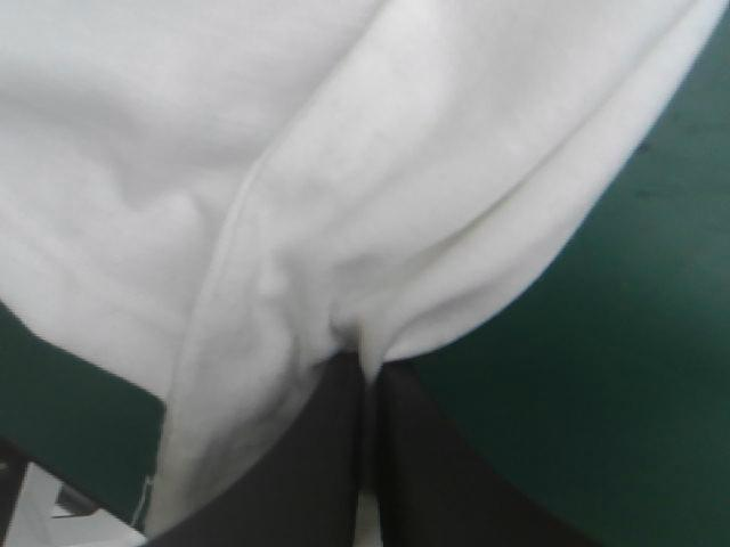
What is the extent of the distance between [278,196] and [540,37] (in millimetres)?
58

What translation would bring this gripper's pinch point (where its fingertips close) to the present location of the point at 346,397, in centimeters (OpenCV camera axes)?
(-0.4, -0.6, -2.5)

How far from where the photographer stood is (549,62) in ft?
0.327

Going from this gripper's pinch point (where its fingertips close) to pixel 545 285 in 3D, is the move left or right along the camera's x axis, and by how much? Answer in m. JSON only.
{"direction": "right", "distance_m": 0.034}

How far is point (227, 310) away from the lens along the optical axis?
0.123 m

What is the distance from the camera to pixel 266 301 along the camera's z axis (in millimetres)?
121

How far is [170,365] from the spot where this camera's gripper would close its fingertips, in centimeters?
4.9

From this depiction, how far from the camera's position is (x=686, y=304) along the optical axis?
10.5cm

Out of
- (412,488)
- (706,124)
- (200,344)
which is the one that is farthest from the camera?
(200,344)

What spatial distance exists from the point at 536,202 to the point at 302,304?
5.2cm

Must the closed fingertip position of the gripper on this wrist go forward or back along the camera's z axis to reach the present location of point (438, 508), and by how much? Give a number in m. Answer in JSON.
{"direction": "back", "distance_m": 0.056}

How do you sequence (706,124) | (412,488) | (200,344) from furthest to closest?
(200,344) → (706,124) → (412,488)

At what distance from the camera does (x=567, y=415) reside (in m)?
0.116

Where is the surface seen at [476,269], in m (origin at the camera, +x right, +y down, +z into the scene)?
(0.021, 0.004, 0.108)

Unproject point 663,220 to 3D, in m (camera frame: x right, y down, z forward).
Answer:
(0.054, -0.005, 0.102)

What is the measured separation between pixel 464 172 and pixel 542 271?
0.025 m

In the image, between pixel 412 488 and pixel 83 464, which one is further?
pixel 83 464

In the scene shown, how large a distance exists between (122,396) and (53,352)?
0.021 meters

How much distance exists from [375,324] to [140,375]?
0.203ft

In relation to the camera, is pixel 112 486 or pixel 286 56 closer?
pixel 286 56

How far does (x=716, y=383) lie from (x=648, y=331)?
16mm

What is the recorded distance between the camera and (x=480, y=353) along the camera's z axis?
0.117 meters

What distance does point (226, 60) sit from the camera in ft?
0.377

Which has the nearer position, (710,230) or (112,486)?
(710,230)

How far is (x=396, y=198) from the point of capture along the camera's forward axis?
110mm

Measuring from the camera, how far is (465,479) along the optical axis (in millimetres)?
74

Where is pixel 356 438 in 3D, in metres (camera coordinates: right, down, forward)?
(-0.001, 0.032, 0.095)
